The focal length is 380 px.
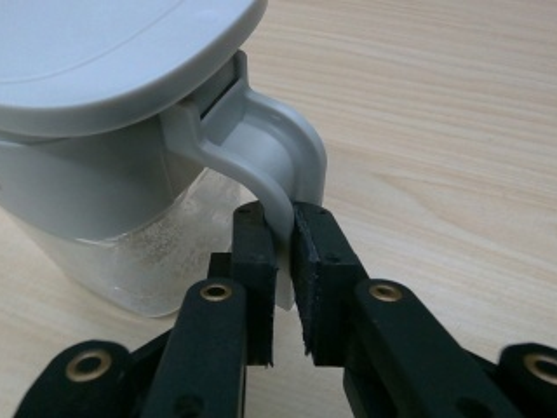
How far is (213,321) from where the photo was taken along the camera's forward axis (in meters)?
0.062

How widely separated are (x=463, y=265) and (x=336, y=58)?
0.156 metres

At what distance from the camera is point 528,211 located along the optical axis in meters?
0.194

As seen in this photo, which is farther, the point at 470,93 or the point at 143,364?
the point at 470,93

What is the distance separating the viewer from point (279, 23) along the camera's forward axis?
27.8 cm

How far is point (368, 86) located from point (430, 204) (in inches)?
3.58

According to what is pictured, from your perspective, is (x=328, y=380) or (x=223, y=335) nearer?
(x=223, y=335)

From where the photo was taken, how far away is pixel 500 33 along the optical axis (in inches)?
11.09

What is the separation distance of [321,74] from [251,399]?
7.64 inches

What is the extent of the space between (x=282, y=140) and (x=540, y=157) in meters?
0.178

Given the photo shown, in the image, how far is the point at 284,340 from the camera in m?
0.151

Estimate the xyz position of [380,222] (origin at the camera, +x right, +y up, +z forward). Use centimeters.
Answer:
(4.8, -0.6, 18.6)

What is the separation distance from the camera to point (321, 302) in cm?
7.8

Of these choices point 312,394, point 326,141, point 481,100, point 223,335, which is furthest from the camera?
point 481,100

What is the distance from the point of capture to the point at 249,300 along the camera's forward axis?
0.252 feet

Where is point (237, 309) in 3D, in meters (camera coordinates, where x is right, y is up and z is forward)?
(-0.007, -0.018, 0.066)

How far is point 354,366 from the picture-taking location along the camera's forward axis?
0.075 metres

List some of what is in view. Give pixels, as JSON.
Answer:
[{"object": "lid", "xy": [54, 42]}]
